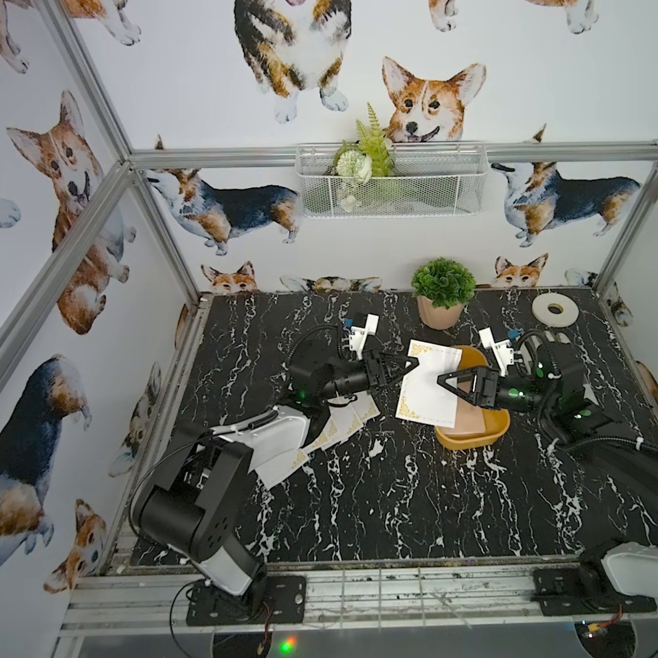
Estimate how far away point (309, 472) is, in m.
0.903
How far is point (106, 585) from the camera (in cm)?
78.4
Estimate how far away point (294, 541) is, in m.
0.818
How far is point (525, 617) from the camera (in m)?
0.733
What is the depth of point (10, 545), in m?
0.633
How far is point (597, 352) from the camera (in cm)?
110.6
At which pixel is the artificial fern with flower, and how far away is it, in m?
(355, 164), 0.837 m
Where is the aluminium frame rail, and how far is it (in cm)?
(139, 150), 93.8 cm
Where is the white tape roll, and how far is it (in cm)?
(540, 305), 121.1 cm
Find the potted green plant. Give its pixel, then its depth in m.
(441, 287), 1.013 m
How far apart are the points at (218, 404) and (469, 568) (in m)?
0.647
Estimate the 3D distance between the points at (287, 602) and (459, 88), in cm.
101.9
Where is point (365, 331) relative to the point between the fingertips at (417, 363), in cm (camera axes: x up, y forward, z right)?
6.0, -0.9, -9.4
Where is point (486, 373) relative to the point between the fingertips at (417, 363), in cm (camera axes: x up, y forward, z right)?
-1.0, -7.6, 10.8
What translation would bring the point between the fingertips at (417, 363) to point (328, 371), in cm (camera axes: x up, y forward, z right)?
-0.5, -8.9, -15.1
